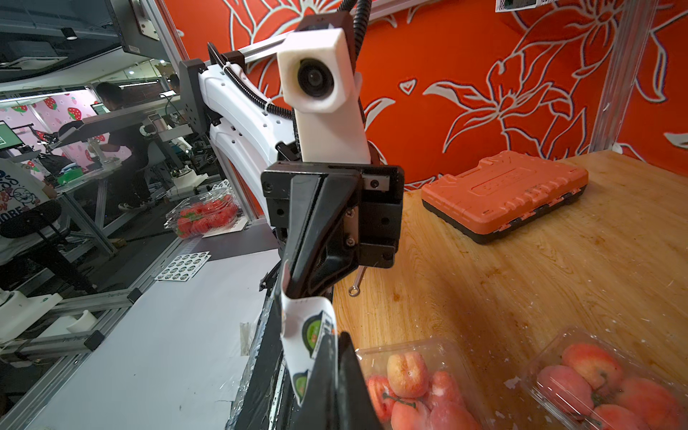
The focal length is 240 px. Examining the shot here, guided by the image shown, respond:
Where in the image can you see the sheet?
(312, 328)

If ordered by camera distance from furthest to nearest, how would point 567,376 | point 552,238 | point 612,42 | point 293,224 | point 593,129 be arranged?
point 593,129, point 612,42, point 552,238, point 567,376, point 293,224

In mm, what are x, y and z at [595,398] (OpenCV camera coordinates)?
(243, 165, 226)

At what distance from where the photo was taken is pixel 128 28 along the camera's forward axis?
56.6cm

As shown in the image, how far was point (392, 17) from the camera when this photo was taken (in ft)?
1.835

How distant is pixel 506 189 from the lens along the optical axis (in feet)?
1.620

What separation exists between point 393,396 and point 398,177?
22.8 cm

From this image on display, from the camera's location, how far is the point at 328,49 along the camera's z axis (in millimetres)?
131

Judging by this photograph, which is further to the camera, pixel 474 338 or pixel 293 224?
pixel 474 338

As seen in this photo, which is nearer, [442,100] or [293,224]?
[293,224]

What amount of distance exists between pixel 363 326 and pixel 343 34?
0.367m

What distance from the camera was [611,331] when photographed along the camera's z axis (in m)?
0.299

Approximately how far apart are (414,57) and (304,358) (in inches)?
26.52

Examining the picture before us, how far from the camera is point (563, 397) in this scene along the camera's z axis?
9.05 inches

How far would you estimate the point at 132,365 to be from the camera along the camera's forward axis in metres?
0.439

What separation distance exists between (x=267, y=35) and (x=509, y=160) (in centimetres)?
65.2

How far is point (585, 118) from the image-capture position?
0.641 meters

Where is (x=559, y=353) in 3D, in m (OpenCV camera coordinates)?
(0.251, 0.151, 0.271)
